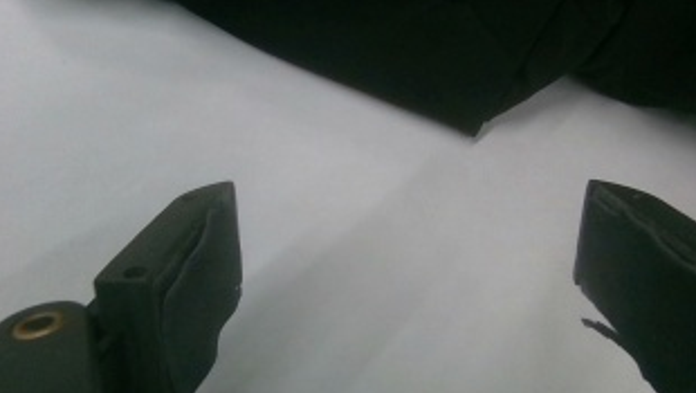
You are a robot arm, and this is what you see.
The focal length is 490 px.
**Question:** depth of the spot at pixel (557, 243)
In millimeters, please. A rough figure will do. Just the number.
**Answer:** 154

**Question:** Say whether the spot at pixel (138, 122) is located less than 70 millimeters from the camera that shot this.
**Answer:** No

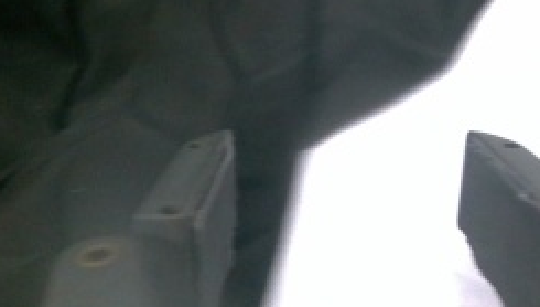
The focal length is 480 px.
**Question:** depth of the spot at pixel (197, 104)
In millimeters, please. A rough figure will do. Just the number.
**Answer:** 174

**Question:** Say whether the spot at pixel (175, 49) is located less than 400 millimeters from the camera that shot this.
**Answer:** Yes

